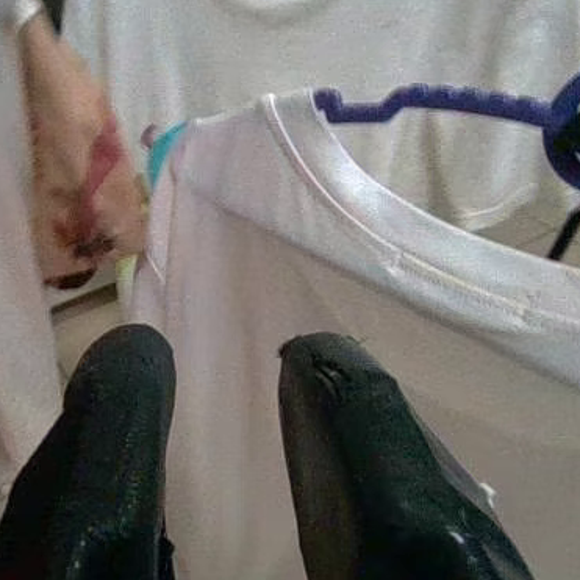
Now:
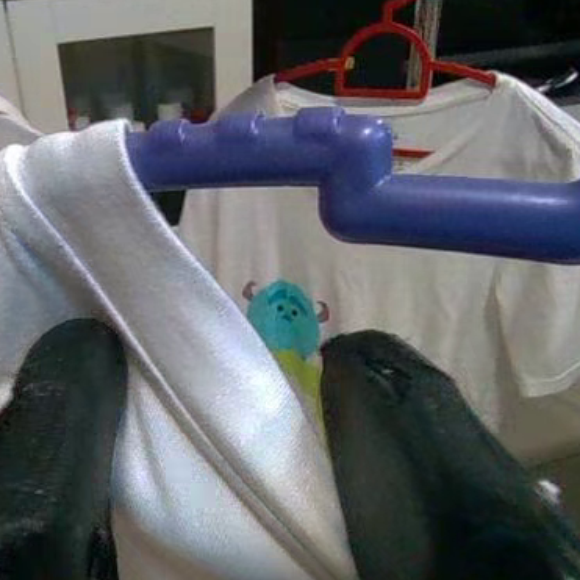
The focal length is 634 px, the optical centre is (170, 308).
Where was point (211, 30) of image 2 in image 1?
out of view
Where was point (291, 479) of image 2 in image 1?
moved
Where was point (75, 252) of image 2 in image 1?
moved
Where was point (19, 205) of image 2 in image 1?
moved
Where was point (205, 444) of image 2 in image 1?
moved
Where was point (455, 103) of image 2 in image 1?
out of view
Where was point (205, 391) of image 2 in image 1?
moved
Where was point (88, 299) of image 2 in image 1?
moved
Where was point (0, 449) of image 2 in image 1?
on the gripper
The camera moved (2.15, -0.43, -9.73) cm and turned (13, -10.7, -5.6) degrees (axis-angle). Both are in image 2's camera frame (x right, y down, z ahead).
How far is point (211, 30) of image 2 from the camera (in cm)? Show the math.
Match in image 1: out of view, so can't triangulate
Depth by eye ≈ 95.9 cm
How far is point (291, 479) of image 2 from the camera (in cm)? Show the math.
Match in image 1: it moved, so can't triangulate
Depth by eye ≈ 8.7 cm
